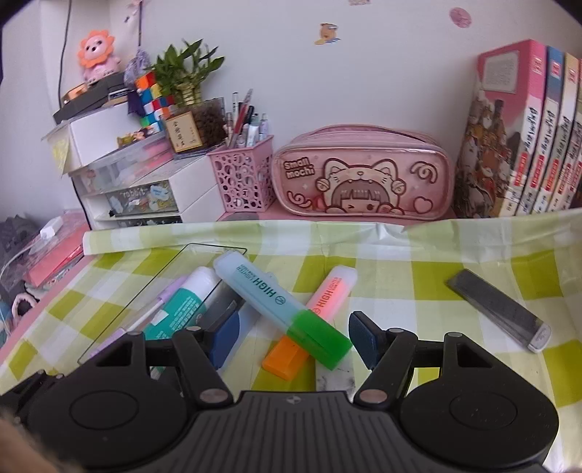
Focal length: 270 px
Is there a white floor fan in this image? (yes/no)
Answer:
no
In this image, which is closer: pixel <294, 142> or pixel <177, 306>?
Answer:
It looks like pixel <177, 306> is nearer.
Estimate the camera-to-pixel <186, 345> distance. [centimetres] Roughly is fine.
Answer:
It's 8cm away.
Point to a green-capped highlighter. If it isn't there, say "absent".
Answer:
<280, 309>
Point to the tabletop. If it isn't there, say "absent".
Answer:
<418, 291>
